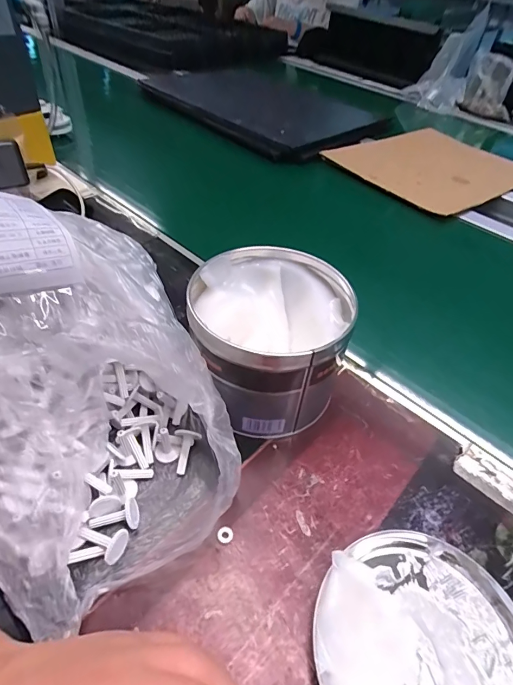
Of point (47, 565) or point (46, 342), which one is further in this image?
point (46, 342)

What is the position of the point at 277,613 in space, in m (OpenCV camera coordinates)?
(0.013, 0.167, 0.248)

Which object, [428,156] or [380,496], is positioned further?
[428,156]

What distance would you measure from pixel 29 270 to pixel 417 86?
1198 millimetres

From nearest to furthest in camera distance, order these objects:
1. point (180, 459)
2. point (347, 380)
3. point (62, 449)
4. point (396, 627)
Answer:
point (396, 627) < point (62, 449) < point (180, 459) < point (347, 380)

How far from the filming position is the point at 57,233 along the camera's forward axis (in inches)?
11.00

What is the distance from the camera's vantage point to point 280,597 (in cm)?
25.4

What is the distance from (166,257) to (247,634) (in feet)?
1.28

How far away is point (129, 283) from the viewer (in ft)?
0.96

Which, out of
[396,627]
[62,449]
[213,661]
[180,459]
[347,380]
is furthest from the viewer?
[347,380]

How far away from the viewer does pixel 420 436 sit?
0.34 metres

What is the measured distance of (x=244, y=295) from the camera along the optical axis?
0.34 metres

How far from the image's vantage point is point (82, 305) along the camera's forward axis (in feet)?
0.94

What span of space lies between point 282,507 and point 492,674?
15.2 cm

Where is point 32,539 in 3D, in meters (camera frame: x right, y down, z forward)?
(-0.144, 0.127, 0.258)

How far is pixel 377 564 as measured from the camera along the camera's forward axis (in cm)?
27.0

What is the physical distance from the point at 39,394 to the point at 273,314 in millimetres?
189

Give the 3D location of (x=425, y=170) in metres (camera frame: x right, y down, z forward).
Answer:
(0.318, -0.324, 0.754)

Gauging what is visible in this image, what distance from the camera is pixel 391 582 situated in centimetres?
26.4

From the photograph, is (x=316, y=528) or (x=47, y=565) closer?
(x=47, y=565)

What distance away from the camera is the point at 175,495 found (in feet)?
0.96

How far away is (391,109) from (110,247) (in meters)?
1.13

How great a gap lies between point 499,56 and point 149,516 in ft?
4.45
